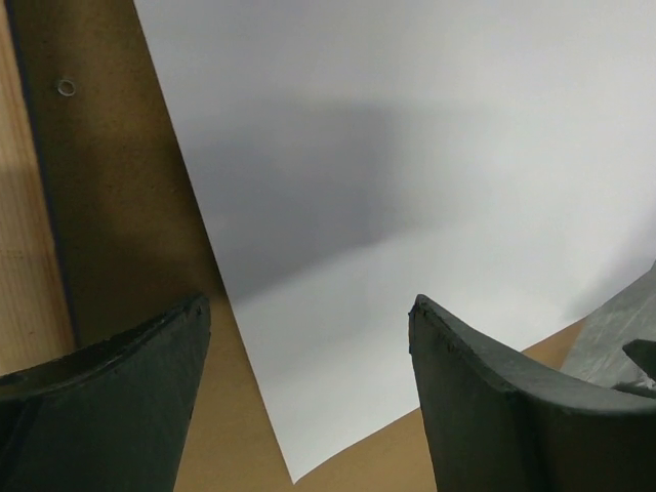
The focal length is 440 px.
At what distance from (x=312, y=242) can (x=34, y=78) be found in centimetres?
9.3

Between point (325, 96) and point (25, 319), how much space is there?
0.098 meters

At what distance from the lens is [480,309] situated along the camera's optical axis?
0.774 ft

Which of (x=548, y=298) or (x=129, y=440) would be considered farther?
(x=548, y=298)

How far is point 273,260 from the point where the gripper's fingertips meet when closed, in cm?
1.9

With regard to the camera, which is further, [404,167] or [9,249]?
[404,167]

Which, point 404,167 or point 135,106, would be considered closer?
point 135,106

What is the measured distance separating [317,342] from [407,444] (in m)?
0.130

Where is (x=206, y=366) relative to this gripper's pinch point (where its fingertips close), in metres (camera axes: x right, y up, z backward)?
(-0.039, -0.027, -0.015)

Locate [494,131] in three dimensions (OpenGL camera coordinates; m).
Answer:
(0.066, 0.045, -0.176)

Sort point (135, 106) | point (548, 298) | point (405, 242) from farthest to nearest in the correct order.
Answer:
point (548, 298) > point (405, 242) > point (135, 106)

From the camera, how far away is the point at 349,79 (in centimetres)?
13.4

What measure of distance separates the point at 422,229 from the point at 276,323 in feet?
0.233

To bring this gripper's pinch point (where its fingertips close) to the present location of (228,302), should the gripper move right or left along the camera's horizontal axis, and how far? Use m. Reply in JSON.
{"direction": "left", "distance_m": 0.028}

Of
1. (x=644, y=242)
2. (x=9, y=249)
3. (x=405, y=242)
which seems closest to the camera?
(x=9, y=249)

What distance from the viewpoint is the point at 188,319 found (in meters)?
0.126

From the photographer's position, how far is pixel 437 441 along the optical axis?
0.110 m

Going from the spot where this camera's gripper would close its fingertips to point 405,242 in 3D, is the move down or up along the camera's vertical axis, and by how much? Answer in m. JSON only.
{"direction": "up", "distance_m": 0.020}

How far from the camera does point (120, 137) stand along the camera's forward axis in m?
0.113

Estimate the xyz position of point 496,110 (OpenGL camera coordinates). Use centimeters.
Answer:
(6.5, 5.2, -17.1)

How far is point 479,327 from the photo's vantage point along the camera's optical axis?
245 mm

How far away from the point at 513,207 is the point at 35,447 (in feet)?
0.650

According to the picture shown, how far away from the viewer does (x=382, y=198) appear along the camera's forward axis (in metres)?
0.165

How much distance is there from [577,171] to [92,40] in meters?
0.212

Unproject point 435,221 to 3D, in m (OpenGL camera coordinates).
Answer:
(0.045, 0.010, -0.185)

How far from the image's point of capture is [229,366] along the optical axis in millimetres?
170

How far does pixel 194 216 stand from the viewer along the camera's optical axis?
0.437 feet
